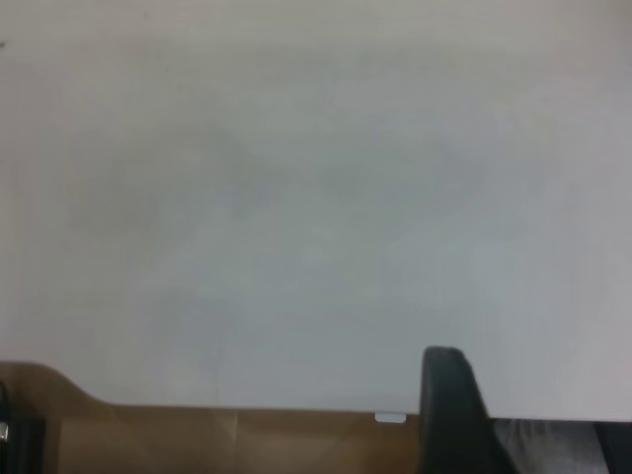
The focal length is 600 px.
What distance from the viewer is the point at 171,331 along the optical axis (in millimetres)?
405

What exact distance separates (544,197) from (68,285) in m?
0.337

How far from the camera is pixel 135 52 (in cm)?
46.5

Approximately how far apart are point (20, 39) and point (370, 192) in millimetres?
297

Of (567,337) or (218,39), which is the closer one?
(567,337)

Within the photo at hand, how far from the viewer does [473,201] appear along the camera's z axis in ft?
1.406

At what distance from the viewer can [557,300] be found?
40.8 cm

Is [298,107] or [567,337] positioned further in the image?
[298,107]

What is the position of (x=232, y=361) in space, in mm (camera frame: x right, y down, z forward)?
(-52, 80, 399)

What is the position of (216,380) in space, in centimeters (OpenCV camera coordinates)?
(-6.2, 9.1, 39.6)

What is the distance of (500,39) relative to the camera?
46.5 cm

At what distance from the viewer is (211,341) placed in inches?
15.85

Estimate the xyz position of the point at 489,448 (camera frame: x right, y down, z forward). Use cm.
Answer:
(2.6, 3.0, 8.9)

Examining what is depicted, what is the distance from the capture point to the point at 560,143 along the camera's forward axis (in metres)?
0.440

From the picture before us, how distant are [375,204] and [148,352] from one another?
18.6 cm

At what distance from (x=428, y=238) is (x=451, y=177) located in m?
0.050

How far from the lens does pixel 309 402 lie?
391mm

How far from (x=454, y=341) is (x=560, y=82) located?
214 millimetres

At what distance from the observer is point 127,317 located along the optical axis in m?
0.408

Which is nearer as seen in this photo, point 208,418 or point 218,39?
point 208,418
